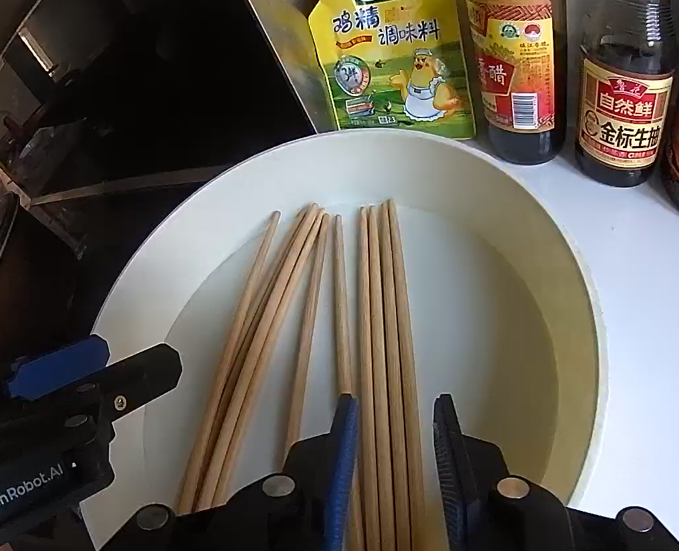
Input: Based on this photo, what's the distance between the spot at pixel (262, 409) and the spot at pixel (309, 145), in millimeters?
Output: 165 mm
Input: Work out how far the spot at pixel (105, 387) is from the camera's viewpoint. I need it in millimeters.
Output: 120 mm
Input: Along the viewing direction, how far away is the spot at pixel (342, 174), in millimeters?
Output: 269 mm
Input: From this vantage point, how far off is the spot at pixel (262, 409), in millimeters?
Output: 226 mm
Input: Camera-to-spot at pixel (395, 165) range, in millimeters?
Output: 246 mm
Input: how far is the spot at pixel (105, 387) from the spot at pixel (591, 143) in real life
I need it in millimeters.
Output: 307 mm
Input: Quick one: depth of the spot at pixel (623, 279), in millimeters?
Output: 211 mm
